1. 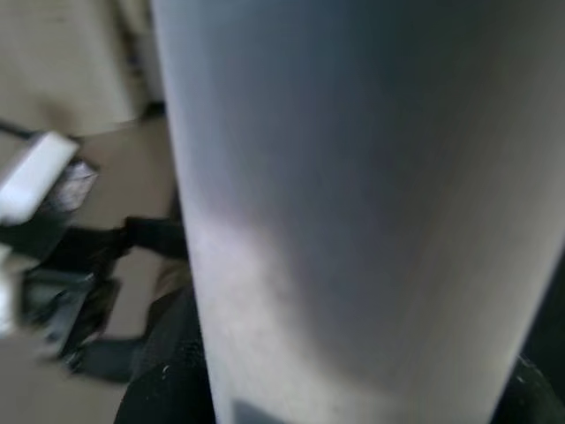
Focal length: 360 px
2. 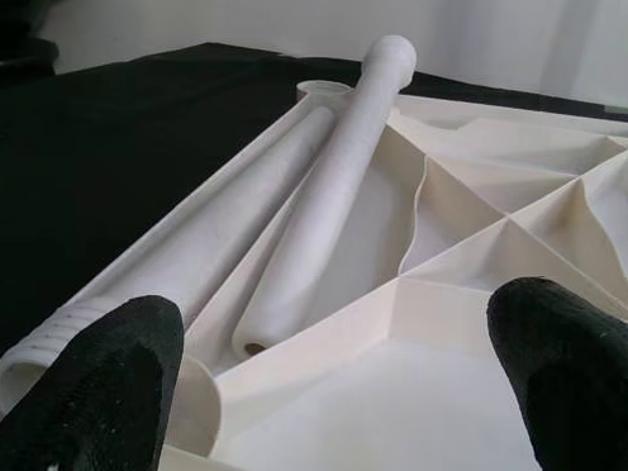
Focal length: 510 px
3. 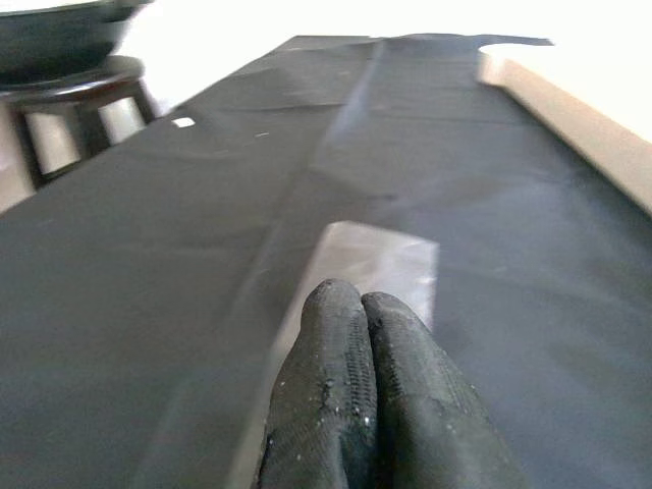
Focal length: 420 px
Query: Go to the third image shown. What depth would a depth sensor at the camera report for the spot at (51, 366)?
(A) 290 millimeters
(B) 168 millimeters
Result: B
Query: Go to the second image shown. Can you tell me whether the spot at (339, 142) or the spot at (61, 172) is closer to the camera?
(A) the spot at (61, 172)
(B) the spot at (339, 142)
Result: B
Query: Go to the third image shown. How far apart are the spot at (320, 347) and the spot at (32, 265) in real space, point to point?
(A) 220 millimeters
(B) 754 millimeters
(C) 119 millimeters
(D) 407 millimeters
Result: A
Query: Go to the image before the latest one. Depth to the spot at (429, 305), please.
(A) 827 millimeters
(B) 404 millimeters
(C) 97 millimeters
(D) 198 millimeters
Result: D
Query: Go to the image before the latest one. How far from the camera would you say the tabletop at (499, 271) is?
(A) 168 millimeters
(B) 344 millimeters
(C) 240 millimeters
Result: C
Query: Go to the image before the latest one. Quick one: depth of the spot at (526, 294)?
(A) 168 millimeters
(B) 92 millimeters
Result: B
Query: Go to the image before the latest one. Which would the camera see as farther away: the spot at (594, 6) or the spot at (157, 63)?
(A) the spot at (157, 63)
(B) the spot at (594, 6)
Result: A
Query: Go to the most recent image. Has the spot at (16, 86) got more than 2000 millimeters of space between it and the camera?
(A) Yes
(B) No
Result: B
